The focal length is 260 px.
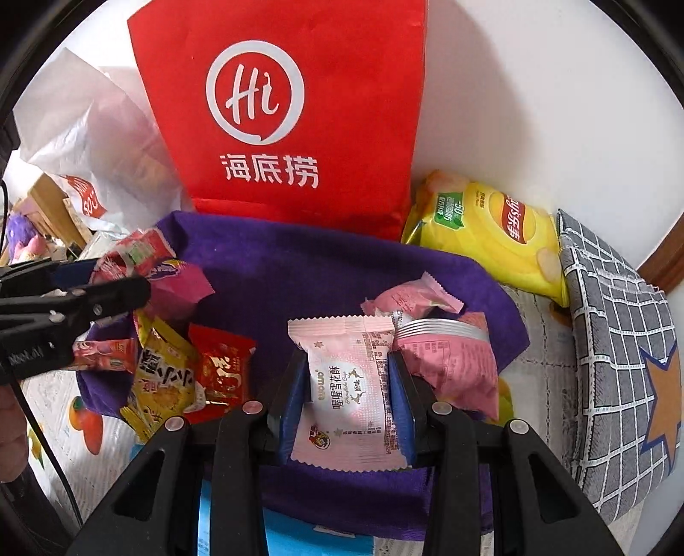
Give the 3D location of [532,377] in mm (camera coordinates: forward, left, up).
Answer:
(173, -156, -73)

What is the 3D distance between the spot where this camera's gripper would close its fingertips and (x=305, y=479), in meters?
0.093

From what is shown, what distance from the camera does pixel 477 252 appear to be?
207mm

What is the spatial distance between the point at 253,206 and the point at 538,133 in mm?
300

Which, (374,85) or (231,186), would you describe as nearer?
(374,85)

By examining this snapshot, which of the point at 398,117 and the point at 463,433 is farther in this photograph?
the point at 398,117

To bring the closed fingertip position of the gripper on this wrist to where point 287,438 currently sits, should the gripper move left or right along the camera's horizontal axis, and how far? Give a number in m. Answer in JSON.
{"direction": "left", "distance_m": 0.020}

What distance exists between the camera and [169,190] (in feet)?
0.799

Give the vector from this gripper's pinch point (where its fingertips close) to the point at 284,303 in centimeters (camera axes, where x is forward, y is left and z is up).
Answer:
(8.9, 5.3, 2.6)

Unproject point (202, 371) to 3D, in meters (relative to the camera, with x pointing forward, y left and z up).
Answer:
(0.143, 0.091, -0.051)

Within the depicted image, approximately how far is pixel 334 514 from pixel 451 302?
0.543 feet

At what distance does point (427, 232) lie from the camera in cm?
21.4

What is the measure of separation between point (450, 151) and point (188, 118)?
256 mm

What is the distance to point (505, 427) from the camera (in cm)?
6.5

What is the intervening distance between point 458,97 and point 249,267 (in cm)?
26.2

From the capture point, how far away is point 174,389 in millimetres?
131

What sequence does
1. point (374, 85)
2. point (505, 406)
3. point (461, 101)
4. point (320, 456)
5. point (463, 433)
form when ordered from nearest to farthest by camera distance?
point (463, 433), point (320, 456), point (374, 85), point (505, 406), point (461, 101)

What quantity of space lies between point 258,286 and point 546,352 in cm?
27.2

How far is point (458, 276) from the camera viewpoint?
0.652 feet

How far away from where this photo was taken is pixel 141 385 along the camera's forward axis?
0.117 meters

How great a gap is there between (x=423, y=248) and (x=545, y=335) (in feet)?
0.479

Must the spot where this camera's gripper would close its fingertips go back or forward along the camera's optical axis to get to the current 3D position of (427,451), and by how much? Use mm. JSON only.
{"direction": "back", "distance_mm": 66}

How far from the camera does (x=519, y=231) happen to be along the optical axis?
0.704ft

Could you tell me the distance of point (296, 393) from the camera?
0.088m

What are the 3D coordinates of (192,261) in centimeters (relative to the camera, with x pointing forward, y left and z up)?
(24.6, 16.5, 3.1)

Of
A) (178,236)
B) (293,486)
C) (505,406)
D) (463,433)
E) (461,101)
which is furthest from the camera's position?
(178,236)

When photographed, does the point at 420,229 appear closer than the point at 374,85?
No
